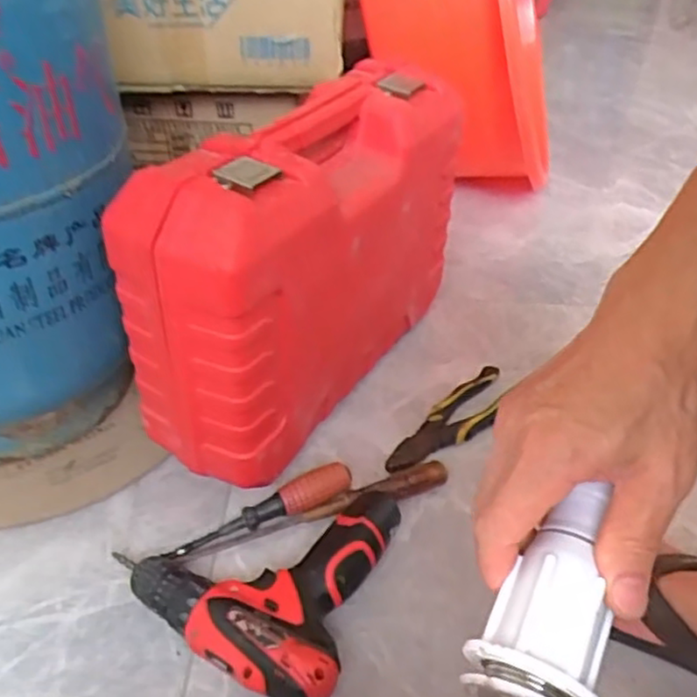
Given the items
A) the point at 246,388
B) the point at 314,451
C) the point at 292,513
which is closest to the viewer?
the point at 246,388

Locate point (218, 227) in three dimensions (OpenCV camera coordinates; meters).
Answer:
(-0.091, -0.085, 0.480)

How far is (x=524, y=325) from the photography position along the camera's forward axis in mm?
896

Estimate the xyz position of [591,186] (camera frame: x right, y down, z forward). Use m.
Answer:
(0.418, -0.278, 1.180)

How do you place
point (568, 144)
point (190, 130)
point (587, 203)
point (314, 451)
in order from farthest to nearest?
1. point (568, 144)
2. point (587, 203)
3. point (190, 130)
4. point (314, 451)

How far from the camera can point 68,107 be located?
527mm

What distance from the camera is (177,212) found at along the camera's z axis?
1.609 feet

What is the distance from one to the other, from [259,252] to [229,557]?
28.5 centimetres

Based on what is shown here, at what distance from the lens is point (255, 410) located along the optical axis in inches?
22.71

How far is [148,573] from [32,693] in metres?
0.12

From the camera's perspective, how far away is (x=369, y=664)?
539 millimetres

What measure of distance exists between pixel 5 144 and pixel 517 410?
40.8cm

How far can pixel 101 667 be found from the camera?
1.756 feet

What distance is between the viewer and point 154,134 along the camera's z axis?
81.9 cm

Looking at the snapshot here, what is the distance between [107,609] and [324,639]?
19.2 centimetres

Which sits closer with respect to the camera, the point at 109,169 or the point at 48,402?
the point at 109,169

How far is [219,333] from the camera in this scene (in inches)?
20.16

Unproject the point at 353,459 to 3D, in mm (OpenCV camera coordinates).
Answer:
(5, 113, 701)

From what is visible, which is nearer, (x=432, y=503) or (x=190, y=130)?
(x=432, y=503)

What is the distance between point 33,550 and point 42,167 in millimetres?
335

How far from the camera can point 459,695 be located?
52.0 cm

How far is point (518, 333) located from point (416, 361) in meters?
0.15

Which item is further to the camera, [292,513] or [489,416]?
[489,416]
